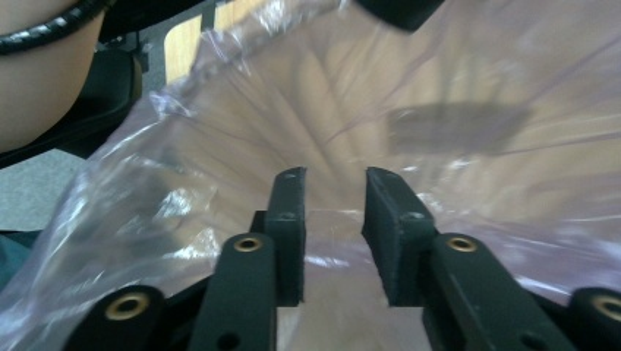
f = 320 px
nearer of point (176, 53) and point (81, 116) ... point (81, 116)
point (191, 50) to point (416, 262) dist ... 47.3 centimeters
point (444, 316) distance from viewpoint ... 6.3 centimeters
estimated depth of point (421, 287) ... 7.4 centimeters
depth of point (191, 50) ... 45.5 centimeters
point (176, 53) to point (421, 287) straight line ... 49.4 centimeters
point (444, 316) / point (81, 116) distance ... 36.8 centimeters
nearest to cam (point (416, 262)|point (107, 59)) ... point (416, 262)
